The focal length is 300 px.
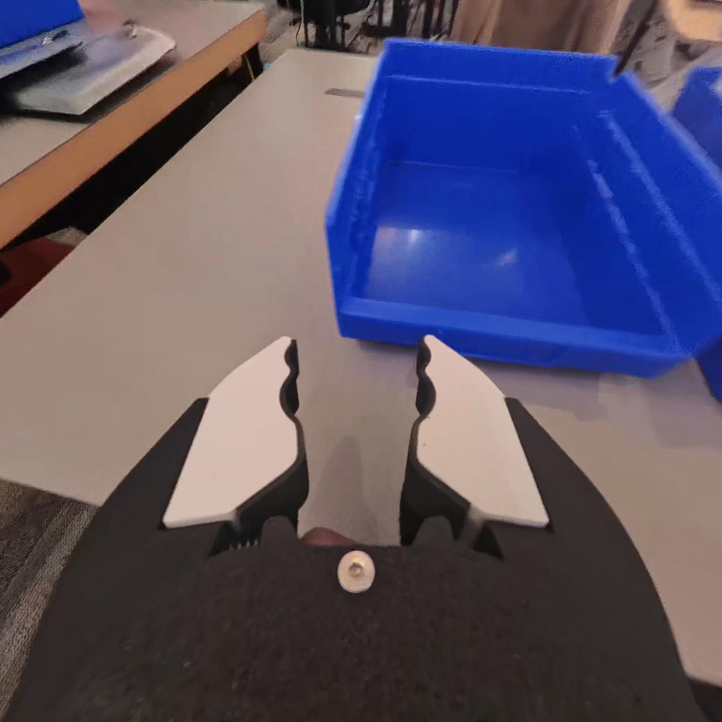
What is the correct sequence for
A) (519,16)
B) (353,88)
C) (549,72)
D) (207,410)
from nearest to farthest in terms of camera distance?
(207,410) → (549,72) → (353,88) → (519,16)

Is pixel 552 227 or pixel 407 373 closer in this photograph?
pixel 407 373

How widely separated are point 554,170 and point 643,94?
99 mm

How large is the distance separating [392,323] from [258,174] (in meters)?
0.285

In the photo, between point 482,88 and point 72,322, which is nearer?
point 72,322

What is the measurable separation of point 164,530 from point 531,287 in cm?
29.5

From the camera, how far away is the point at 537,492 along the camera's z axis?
0.065m

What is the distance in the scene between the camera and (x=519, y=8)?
1149mm

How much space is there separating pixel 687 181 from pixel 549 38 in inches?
66.66

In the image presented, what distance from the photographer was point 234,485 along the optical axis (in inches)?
2.61

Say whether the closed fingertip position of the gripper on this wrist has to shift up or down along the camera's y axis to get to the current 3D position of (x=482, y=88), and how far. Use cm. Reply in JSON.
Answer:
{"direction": "up", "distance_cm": 25.8}

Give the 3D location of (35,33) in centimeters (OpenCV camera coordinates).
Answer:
(-45.5, -45.8, 42.3)

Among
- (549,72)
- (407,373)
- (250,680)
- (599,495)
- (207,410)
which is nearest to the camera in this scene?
(250,680)

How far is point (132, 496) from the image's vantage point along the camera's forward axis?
0.064 meters

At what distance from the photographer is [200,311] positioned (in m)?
0.243

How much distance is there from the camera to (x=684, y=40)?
0.915 ft

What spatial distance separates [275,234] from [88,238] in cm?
17.2

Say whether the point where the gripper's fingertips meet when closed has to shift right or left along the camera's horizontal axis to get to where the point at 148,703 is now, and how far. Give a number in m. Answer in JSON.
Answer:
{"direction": "left", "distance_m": 0.025}

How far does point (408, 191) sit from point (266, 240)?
0.166 metres

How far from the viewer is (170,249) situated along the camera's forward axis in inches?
10.98

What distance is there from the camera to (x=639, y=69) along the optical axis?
5.315 feet

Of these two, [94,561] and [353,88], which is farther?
[353,88]

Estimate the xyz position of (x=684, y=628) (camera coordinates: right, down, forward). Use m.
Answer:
(0.160, 0.132, 0.150)

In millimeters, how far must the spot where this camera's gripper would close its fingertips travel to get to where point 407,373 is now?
85

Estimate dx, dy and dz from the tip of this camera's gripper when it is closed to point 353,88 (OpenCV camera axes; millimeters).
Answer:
(-11, -418, 333)

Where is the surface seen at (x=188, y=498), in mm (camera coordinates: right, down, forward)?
(-36, 29, 64)

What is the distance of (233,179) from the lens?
13.40 inches
